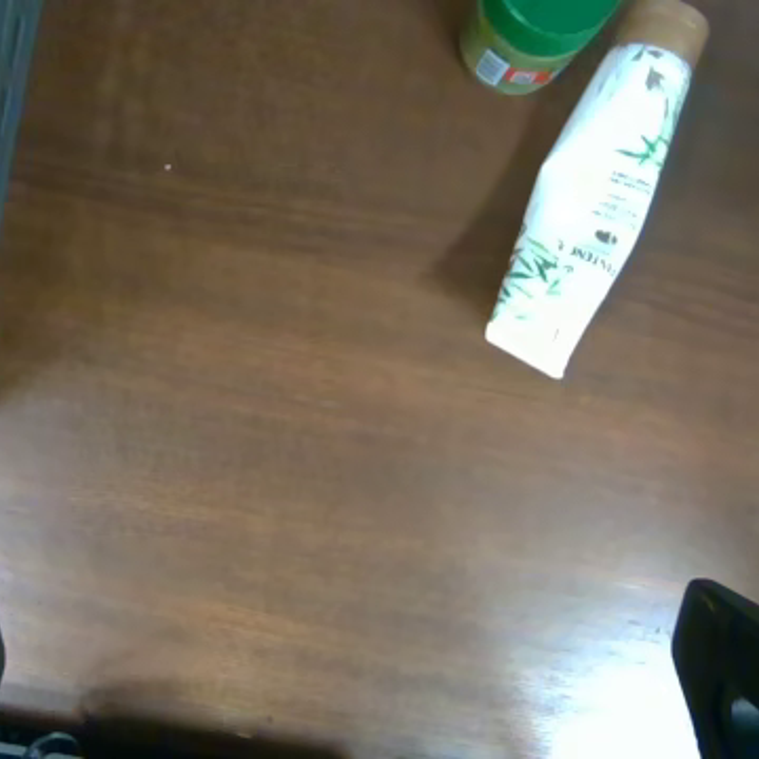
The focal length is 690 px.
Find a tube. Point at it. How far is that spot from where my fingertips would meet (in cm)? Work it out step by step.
Where the fingertips would meet: pixel (338, 623), depth ≈ 9.5 cm
Tube: pixel (606, 159), depth ≈ 38.5 cm
Forward = object depth - fingertip depth = 38.5 - 9.5 = 29.0 cm
Right of the fingertips ≈ 14.8 cm
Down from the fingertips ≈ -15.9 cm
Total distance = √(forward² + right² + down²) = √(29.0² + 14.8² + (-15.9)²) = 36.2 cm
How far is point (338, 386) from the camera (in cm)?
42.1
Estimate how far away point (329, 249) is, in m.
0.416
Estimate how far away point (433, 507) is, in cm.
42.7
